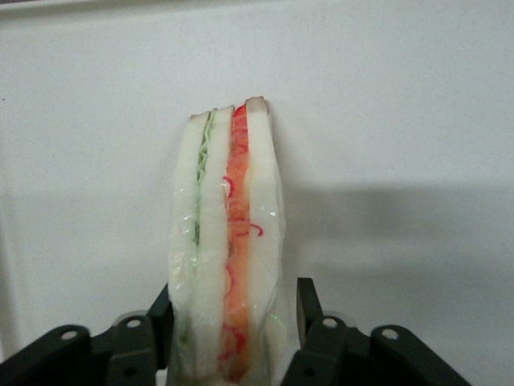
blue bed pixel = can't see any blue bed
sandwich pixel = (x=227, y=224)
